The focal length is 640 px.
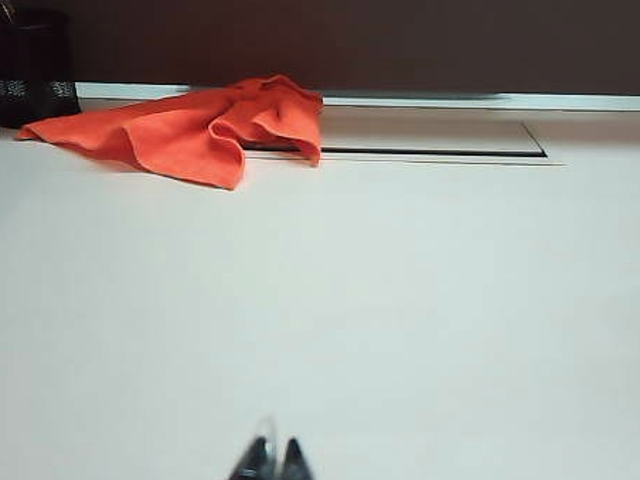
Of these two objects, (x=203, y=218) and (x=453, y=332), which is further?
(x=203, y=218)

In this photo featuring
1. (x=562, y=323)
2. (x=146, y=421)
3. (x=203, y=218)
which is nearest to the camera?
(x=146, y=421)

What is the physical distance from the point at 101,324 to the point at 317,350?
12.6cm

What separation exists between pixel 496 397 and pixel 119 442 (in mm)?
184

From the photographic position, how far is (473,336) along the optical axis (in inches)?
14.61

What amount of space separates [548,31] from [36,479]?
601 millimetres

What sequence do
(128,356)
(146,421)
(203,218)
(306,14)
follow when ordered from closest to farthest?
(146,421) < (128,356) < (203,218) < (306,14)

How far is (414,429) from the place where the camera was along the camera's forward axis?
0.312 meters

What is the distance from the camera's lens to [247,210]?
1.639 feet

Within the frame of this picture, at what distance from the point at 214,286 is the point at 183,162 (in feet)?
0.616

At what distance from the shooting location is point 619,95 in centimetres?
68.6

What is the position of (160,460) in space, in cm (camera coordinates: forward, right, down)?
(29.6, -7.1, 9.8)

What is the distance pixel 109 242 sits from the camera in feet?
1.491

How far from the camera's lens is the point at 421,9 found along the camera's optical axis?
63.9 cm

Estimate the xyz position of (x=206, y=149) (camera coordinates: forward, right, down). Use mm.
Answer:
(575, -102, -81)

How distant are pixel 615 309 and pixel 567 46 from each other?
366 mm

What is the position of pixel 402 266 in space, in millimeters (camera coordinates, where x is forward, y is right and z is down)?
(433, 56, 18)

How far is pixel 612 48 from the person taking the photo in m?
0.658

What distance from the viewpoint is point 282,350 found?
36.0cm

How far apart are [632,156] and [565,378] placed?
1.124ft

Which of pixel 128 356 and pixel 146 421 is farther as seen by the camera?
pixel 128 356

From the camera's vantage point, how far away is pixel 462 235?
1.540 feet

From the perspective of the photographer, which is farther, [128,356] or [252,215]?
[252,215]
